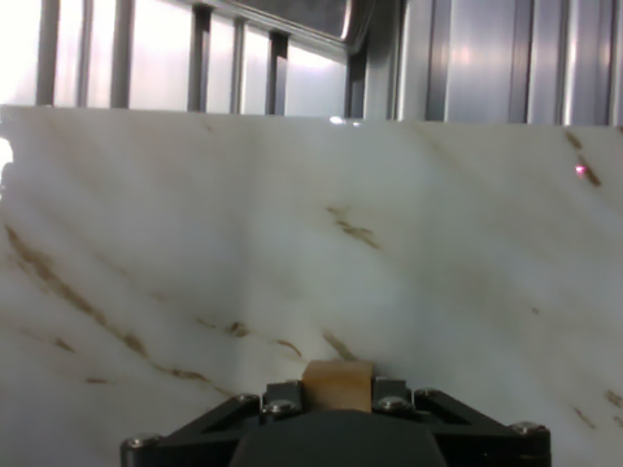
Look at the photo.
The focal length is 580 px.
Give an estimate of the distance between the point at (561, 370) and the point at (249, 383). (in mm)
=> roughly 152 mm
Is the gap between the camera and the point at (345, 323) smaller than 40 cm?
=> yes
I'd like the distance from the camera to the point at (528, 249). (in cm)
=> 27.8 cm or so.
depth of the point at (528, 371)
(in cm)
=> Roughly 27.8 cm from the viewpoint.
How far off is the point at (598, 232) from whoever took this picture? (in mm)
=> 274 mm, roughly.
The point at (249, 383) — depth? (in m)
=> I'd say 0.297 m.
